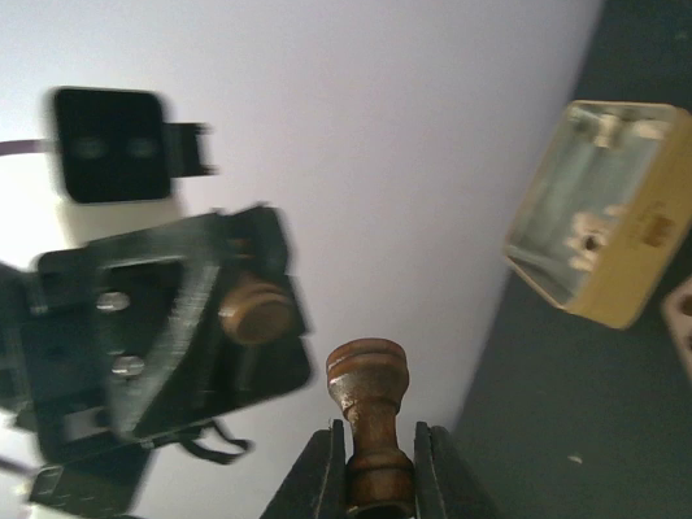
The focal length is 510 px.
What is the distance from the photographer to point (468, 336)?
0.744m

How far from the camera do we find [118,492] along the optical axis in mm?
273

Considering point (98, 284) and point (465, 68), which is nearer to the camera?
point (98, 284)

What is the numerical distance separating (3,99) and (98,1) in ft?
0.557

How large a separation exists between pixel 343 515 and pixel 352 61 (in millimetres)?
702

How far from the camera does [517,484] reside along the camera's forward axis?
493 mm

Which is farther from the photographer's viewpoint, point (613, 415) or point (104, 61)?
point (104, 61)

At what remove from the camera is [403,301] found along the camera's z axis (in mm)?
730

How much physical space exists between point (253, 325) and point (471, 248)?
2.135 feet

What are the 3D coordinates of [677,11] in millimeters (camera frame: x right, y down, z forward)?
(334, -251, 504)

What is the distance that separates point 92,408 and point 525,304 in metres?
0.526

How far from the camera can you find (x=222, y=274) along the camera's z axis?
0.116 metres

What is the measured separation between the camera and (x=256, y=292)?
0.119m

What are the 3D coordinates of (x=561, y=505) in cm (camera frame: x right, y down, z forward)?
(18.7, 21.3, 42.3)

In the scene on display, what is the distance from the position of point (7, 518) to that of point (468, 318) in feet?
2.300

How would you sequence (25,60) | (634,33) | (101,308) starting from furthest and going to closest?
(25,60)
(634,33)
(101,308)

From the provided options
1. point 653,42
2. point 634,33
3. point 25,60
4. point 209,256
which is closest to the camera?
point 209,256

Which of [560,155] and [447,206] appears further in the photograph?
[447,206]

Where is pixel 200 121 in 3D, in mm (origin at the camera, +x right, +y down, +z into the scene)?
(-191, -182, 682)

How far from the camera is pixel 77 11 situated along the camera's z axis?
656 millimetres

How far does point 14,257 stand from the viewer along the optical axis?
64.1cm

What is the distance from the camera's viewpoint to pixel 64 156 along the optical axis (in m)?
0.188
